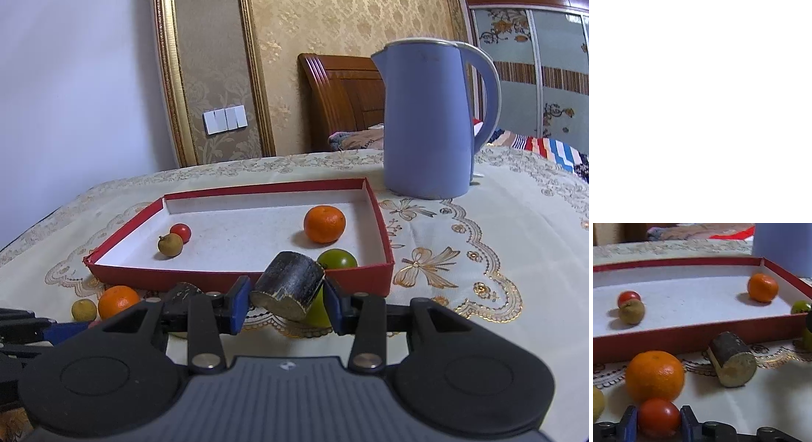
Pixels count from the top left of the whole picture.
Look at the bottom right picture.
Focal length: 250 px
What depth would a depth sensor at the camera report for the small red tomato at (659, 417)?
roughly 13.7 centimetres

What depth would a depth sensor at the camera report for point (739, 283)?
roughly 39.6 centimetres

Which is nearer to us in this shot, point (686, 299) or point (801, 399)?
point (801, 399)

